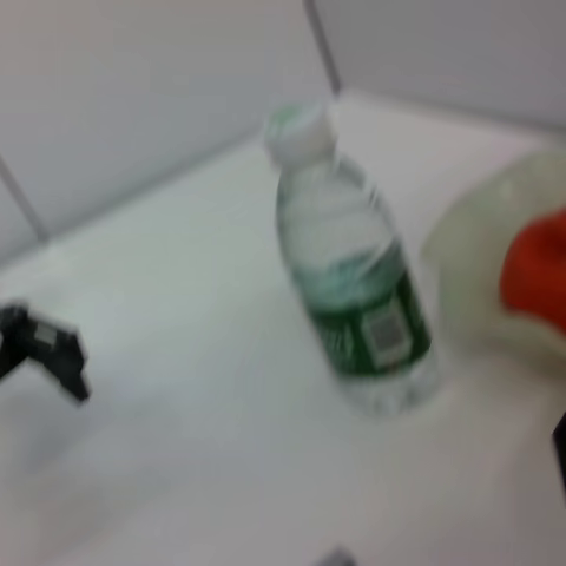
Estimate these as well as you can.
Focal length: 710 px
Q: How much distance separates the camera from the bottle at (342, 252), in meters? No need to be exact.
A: Around 0.35 meters.
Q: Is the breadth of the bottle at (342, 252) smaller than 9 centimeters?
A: Yes
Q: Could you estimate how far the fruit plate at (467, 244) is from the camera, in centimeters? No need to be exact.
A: It's 44 centimeters away.
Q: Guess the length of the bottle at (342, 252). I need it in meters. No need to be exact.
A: Around 0.18 meters, longest side.
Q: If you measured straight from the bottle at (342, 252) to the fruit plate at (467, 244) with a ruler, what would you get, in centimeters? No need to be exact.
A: They're about 13 centimeters apart.
